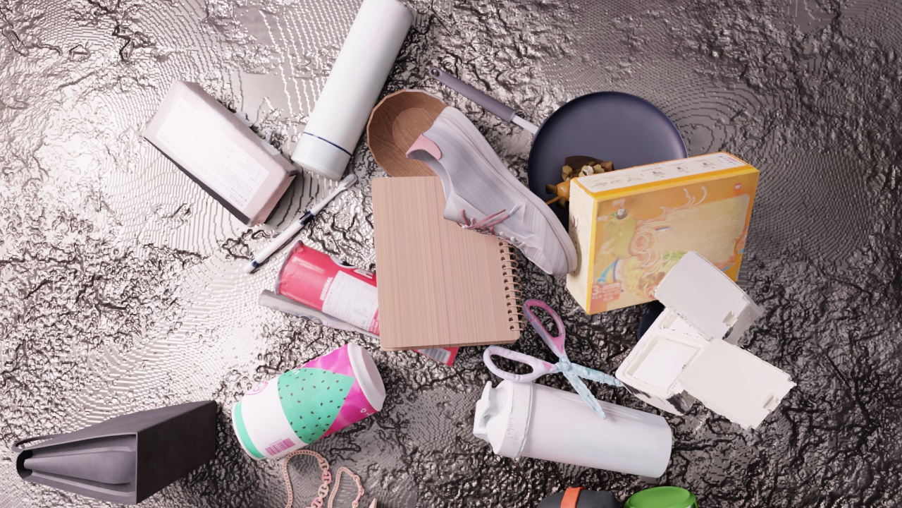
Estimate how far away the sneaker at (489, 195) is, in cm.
72.9
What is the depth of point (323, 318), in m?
0.798
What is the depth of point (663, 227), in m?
0.694
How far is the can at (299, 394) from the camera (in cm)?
77.1
